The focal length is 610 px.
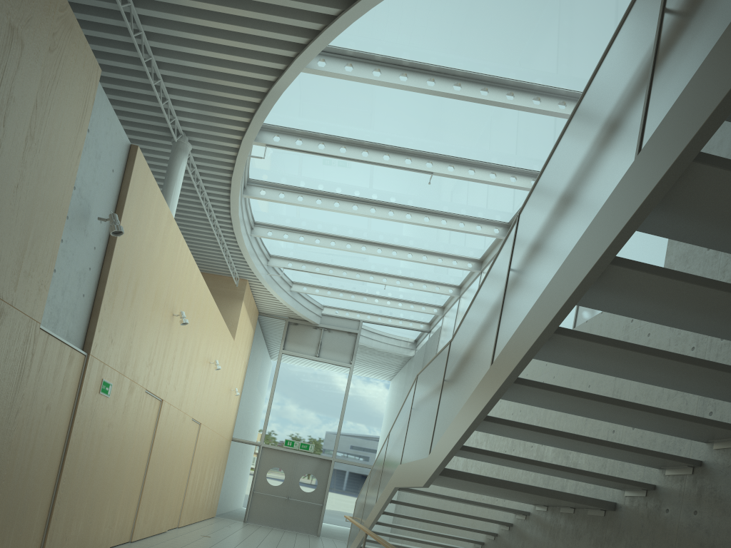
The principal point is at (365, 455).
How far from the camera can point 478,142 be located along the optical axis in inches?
310

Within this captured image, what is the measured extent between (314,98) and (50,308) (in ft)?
14.7

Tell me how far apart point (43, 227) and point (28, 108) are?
0.77m

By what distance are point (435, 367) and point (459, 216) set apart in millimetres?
5606

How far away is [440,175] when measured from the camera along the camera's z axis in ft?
27.6

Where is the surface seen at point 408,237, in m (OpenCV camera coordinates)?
(0.80, -4.04, 11.27)

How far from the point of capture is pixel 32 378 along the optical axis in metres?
4.71

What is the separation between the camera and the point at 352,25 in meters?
6.09

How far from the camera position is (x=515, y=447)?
25.2 ft

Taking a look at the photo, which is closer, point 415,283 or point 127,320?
point 127,320

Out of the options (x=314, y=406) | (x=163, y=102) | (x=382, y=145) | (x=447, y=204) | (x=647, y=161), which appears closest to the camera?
(x=647, y=161)

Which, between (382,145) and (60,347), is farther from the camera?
(382,145)

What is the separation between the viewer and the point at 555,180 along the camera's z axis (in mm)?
3121

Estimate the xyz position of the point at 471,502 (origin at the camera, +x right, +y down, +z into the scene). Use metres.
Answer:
(1.17, 0.52, 6.68)

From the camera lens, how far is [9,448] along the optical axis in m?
4.52

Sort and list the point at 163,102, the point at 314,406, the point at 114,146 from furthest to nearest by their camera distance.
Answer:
the point at 314,406, the point at 163,102, the point at 114,146

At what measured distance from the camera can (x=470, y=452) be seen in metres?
4.30

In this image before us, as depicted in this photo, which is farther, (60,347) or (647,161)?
(60,347)

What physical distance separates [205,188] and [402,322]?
849cm

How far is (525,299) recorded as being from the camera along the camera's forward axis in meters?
3.21

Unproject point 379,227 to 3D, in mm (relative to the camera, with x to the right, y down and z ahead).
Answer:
(252, -4128, 10965)

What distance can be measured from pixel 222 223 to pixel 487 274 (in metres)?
7.60

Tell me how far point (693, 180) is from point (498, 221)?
28.5ft
